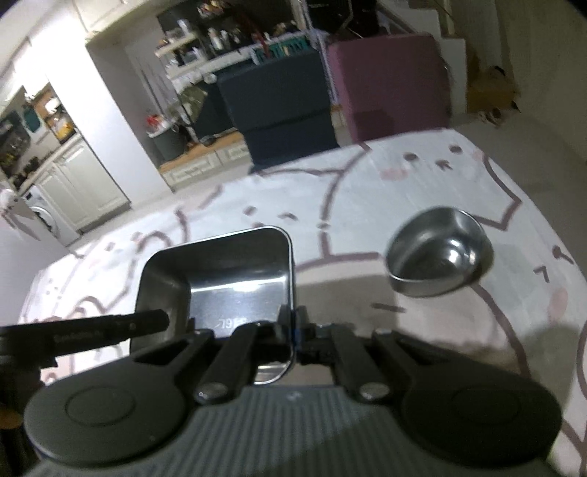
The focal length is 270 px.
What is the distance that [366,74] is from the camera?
1362mm

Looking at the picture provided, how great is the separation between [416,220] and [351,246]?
3.46 inches

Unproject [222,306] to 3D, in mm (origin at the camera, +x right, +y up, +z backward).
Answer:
(-56, -45, -209)

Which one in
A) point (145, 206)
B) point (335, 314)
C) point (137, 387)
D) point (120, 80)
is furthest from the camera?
point (145, 206)

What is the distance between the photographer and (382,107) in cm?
152.7

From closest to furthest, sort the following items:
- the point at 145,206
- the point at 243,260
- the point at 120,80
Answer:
the point at 243,260 < the point at 120,80 < the point at 145,206

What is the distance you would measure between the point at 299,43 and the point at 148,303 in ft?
6.016

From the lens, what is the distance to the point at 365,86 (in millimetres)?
1416

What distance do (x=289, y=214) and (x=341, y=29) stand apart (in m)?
1.624

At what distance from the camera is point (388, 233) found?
323 mm

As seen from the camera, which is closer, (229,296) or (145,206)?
(229,296)

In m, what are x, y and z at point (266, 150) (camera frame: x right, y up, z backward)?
(-0.111, 0.410, -1.079)

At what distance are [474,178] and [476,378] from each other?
1.263 ft

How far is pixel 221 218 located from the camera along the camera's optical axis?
43.6 cm

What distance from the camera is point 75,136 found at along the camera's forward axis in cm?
154.0

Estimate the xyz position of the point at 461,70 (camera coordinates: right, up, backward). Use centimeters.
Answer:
(130.8, 140.0, -148.5)

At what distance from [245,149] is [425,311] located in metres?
1.955

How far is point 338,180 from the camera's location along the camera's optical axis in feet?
1.348

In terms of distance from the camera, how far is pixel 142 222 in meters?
0.511

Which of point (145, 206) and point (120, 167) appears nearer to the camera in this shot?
point (120, 167)

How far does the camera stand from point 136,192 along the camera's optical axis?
2047 millimetres

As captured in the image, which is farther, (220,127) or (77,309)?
(220,127)

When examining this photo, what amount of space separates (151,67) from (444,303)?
249.5 centimetres
